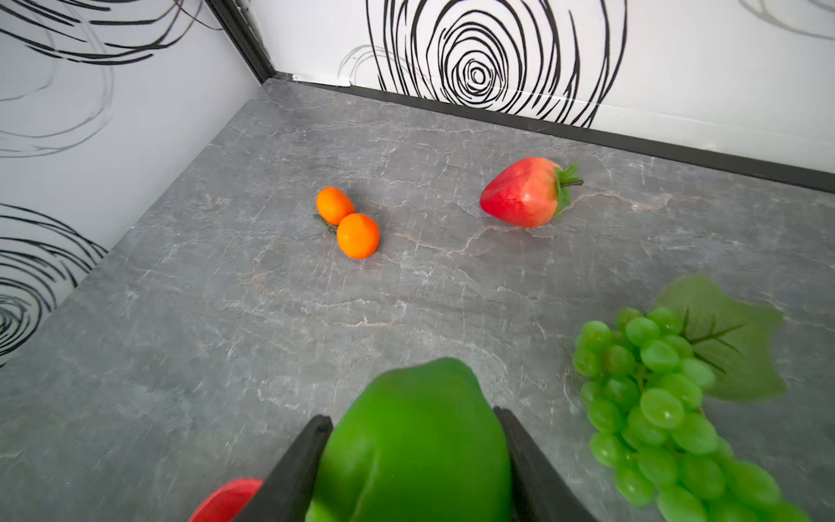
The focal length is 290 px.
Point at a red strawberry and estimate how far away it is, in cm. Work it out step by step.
Location: (523, 198)
Edge pixels: (511, 165), (552, 217)
Apparent span = √((552 − 511)² + (217 − 165)²) = 66 px
Physical span ≈ 5.7 cm
Depth = focal length × physical span / apparent span = 290 × 5.7 / 66 = 25.0 cm
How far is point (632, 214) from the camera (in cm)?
26.8
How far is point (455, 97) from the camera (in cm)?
41.5
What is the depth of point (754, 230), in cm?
23.9
